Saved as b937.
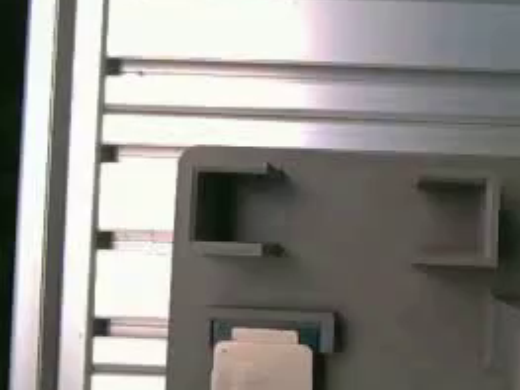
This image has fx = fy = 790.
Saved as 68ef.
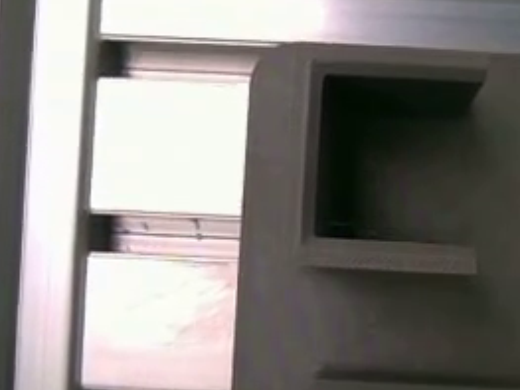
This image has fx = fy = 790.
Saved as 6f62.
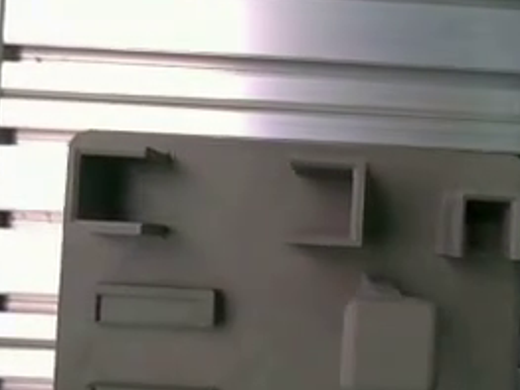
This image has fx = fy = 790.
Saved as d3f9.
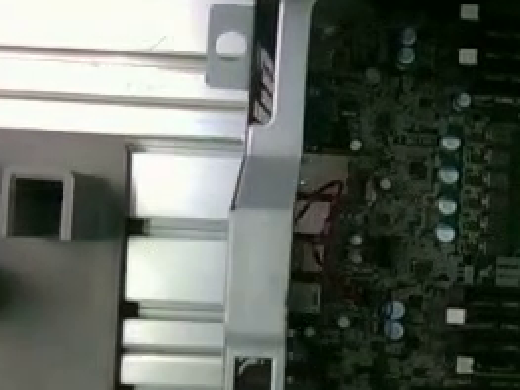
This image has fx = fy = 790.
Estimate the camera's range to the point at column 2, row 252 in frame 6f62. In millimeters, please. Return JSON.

{"result_mm": 399}

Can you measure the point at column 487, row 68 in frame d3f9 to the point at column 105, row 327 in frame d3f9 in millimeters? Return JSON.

{"result_mm": 216}

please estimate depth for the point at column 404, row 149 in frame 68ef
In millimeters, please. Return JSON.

{"result_mm": 171}

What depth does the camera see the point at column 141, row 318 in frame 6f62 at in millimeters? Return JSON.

{"result_mm": 372}

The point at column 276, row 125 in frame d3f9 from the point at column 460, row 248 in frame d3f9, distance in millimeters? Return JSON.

{"result_mm": 156}

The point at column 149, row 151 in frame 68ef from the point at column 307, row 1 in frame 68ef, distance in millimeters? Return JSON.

{"result_mm": 50}

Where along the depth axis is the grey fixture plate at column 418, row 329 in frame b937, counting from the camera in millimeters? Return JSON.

{"result_mm": 342}

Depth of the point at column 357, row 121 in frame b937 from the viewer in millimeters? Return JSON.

{"result_mm": 360}

